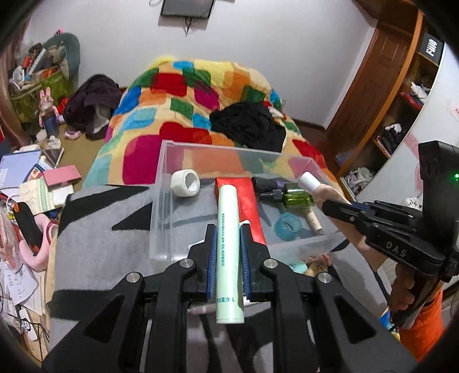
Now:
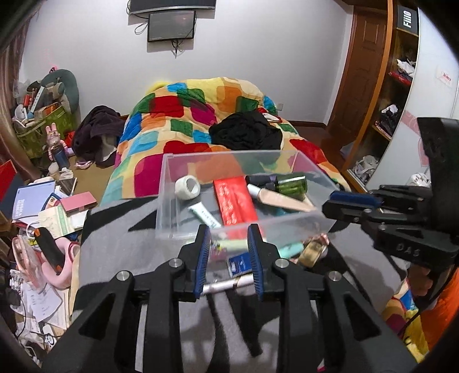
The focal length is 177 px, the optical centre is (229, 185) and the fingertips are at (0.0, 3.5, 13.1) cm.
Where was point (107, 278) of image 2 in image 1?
[85, 284]
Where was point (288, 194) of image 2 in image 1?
[294, 205]
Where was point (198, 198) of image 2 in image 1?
[196, 197]
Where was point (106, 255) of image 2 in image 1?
[85, 254]
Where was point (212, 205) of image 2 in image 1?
[210, 207]
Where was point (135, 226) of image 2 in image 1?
[120, 224]
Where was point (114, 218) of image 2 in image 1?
[97, 208]
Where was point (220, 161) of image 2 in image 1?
[223, 156]
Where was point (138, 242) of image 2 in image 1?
[122, 243]
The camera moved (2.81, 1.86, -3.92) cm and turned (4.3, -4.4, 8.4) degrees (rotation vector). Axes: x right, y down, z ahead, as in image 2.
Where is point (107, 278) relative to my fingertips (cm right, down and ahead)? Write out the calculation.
In image 1: (85, 284)
Lens distortion: too large to triangulate
Depth by eye: about 16.0 cm
Right of the camera: about -15.6 cm
Down from the camera: about 11.9 cm
From the fingertips = (right, down, depth) - fingertips = (-15.6, 11.9, 16.0) - (0.0, 3.5, 13.1) = (-15.6, 8.4, 2.9) cm
Would the fingertips close on that exact spot? no
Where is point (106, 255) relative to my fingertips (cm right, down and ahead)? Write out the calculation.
In image 1: (85, 254)
Lens distortion: too large to triangulate
Depth by eye: about 19.0 cm
Right of the camera: about -17.6 cm
Down from the camera: about 10.0 cm
From the fingertips = (right, down, depth) - fingertips = (-17.6, 10.0, 19.0) - (0.0, 3.5, 13.1) = (-17.6, 6.5, 5.9) cm
Would the fingertips close on that exact spot? no
